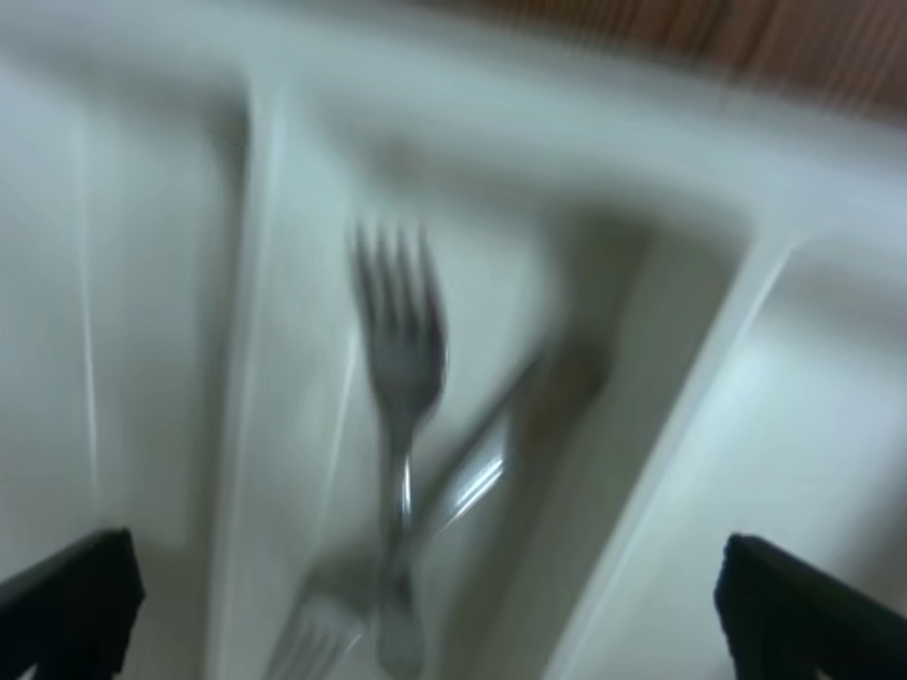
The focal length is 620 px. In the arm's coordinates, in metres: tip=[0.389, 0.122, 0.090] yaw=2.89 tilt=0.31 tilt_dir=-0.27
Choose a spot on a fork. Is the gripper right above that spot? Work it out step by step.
Fork: at (395, 284)
Spot straight below the gripper: (525, 328)
Error right in the picture ≈ -0.040 m
Error up in the picture ≈ 0.009 m
Picture right, in the arm's axes = (cos(yaw), sin(yaw)) = (cos(2.89), sin(2.89)) = (-0.969, 0.249)
Picture up, in the arm's axes = (-sin(yaw), cos(yaw)) = (-0.249, -0.969)
Move = error right × picture right + error up × picture up = -0.040 × (-0.969, 0.249) + 0.009 × (-0.249, -0.969) = (0.037, -0.019) m
New position = tip + move = (0.389, 0.122) + (0.037, -0.019) = (0.426, 0.103) m
Distance to move = √(0.037² + (-0.019)²) = 0.042 m
Lined up (within 0.02 m)? 0.042 ≥ 0.02, so no
